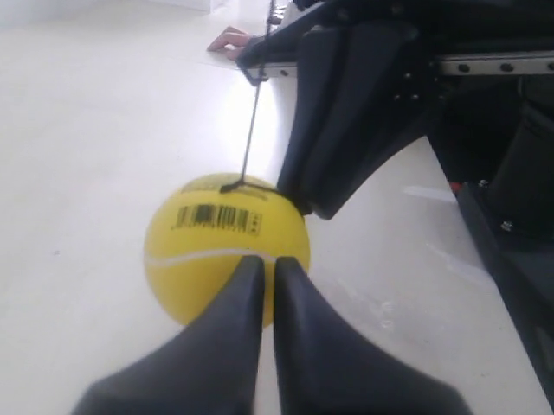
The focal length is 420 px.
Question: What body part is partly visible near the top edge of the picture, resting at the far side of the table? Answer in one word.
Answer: Hand

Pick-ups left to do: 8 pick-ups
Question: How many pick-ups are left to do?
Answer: 8 pick-ups

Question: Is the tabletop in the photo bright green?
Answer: No, it's whitish.

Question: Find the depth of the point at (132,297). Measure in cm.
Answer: 29.2cm

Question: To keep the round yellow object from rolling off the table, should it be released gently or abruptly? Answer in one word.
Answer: Gently

